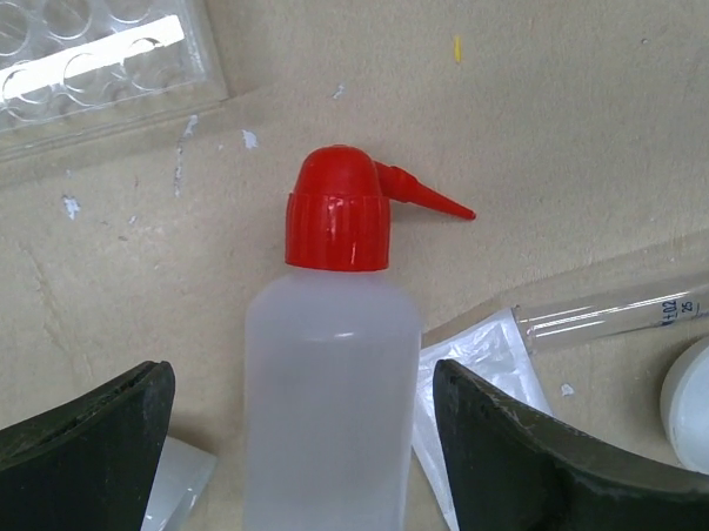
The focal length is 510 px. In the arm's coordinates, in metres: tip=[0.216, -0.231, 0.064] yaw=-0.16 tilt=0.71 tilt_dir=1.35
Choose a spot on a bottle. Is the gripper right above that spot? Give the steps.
Bottle: at (333, 447)
Spot straight below the gripper: (301, 361)
Offset right in the picture ≈ 0.010 m
Offset up in the picture ≈ -0.028 m
Picture right, in the arm's axes = (cos(yaw), sin(yaw)) = (cos(-0.16), sin(-0.16)) = (0.987, -0.159)
Picture up, in the arm's axes = (-sin(yaw), cos(yaw)) = (0.159, 0.987)
Move = offset right · picture right + offset up · picture up = 0.010 · (0.987, -0.159) + (-0.028) · (0.159, 0.987) = (0.005, -0.029) m
New position = tip + move = (0.216, -0.231) + (0.005, -0.029) = (0.221, -0.260) m
Distance to move = √(0.005² + (-0.029)²) = 0.029 m
Lined up (within 0.02 m)? 0.029 ≥ 0.02, so no
